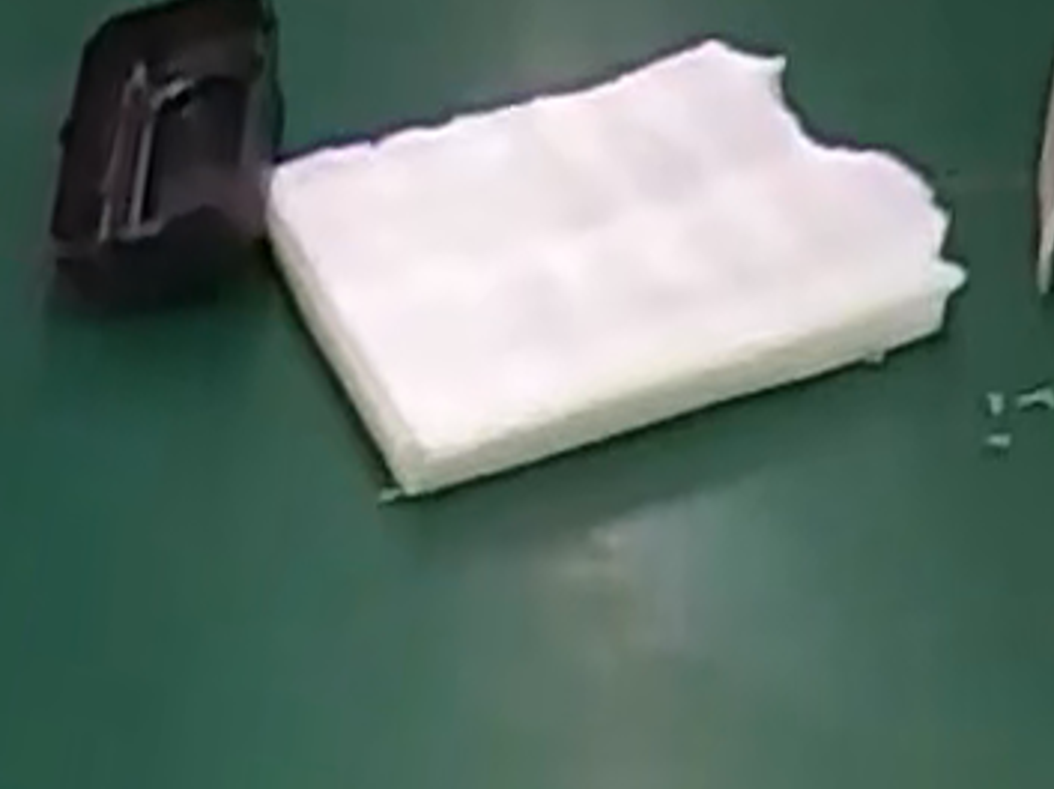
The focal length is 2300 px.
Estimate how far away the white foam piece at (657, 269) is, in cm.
51.4
